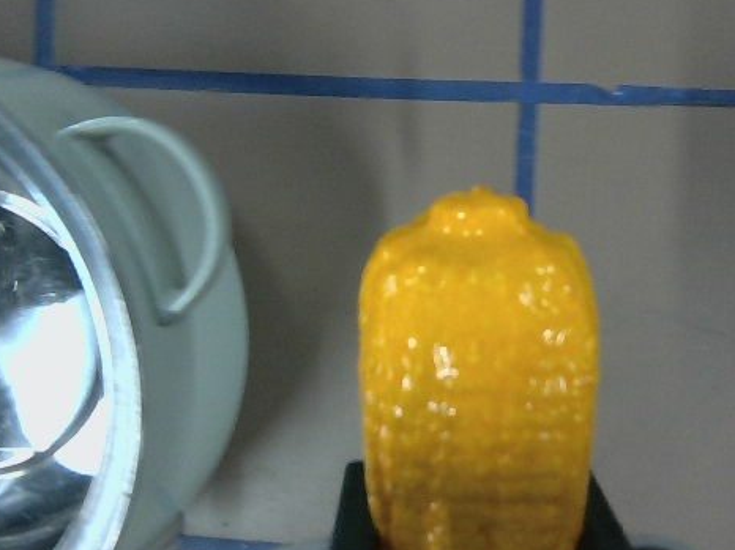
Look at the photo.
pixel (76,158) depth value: 24.5 centimetres
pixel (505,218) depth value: 13.5 centimetres
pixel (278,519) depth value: 38.4 centimetres
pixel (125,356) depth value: 24.1 centimetres
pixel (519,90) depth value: 34.1 centimetres
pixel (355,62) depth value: 34.9 centimetres
